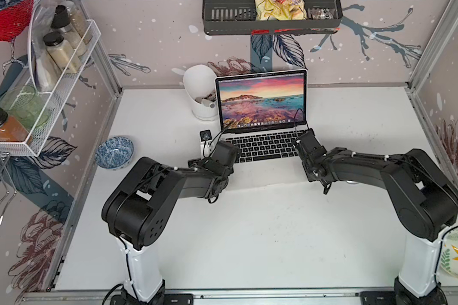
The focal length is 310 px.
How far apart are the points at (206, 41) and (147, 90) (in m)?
0.321
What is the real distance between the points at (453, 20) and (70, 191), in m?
1.347
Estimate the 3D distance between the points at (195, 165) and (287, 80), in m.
0.404
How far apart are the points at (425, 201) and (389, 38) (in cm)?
80.1
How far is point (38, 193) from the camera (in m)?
0.839
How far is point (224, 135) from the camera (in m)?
1.069
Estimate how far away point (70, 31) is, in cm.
83.3
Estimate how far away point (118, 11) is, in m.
1.036
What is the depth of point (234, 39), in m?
1.143
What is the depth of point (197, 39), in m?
1.135
